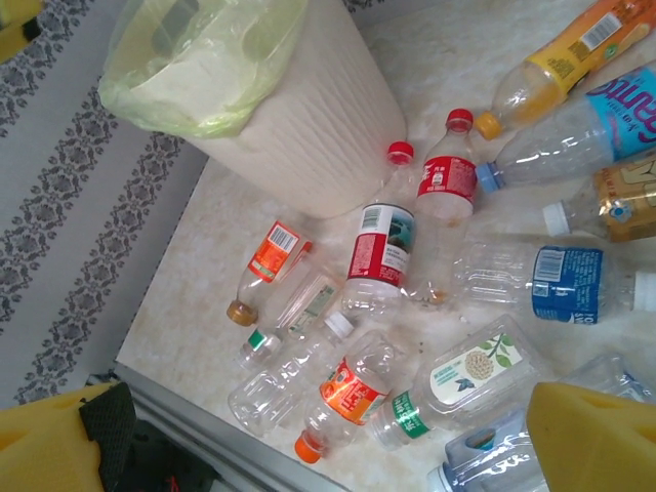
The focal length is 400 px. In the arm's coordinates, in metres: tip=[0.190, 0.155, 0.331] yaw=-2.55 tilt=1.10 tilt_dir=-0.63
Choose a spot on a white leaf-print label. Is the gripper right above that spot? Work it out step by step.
White leaf-print label: pixel (475, 368)
Where the gripper would land: (552, 463)
Gap right in the picture ≈ -0.031 m
Gap up in the picture ≈ 0.069 m
Picture right, in the arm's axes = (cos(yaw), sin(yaw)) = (cos(-2.55), sin(-2.55)) = (-0.830, -0.558)
Picture up, in the arm's axes = (-sin(yaw), cos(yaw)) = (0.558, -0.830)
Move = gap right * picture right + gap up * picture up = -0.031 * (-0.830, -0.558) + 0.069 * (0.558, -0.830) = (0.064, -0.040) m
New position = tip + move = (0.190, 0.155) + (0.064, -0.040) = (0.254, 0.115) m
Length of the move = sqrt(0.064^2 + (-0.040)^2) = 0.075 m
Lined up (within 0.02 m)? 0.075 >= 0.02, so no
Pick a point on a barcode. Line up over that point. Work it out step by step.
Barcode: pixel (549, 260)
Where the gripper would land: (552, 463)
Gap right in the picture ≈ 0.047 m
Gap up in the picture ≈ 0.145 m
Picture right, in the arm's axes = (cos(yaw), sin(yaw)) = (cos(-2.55), sin(-2.55)) = (-0.830, -0.558)
Picture up, in the arm's axes = (-sin(yaw), cos(yaw)) = (0.558, -0.830)
Move = gap right * picture right + gap up * picture up = 0.047 * (-0.830, -0.558) + 0.145 * (0.558, -0.830) = (0.042, -0.147) m
New position = tip + move = (0.190, 0.155) + (0.042, -0.147) = (0.232, 0.008) m
Length of the move = sqrt(0.042^2 + (-0.147)^2) = 0.153 m
Already lined up (within 0.02 m)? 0.153 >= 0.02, so no
